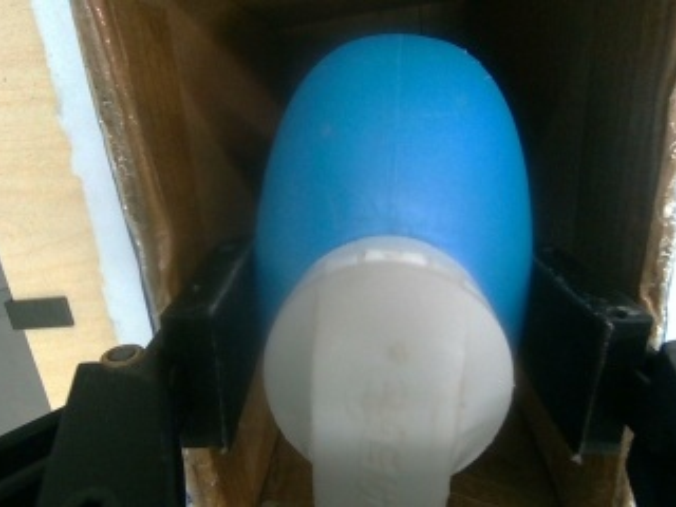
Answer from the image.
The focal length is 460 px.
(1) Estimate the camera's range to the white cap at (387,349). I need it in millimeters.
Solution: 61 millimetres.
(2) Looking at this photo, what's the depth of the blue bottle at (398,180) (millimeters)?
Solution: 75 millimetres.
(3) I want the one farther from the camera, point (672,412) or point (429,51).
Solution: Point (429,51).
(4) In three-dimensional space, how far apart are point (349,339) and the blue bottle at (398,180) (millimeters)?
Solution: 28 millimetres.
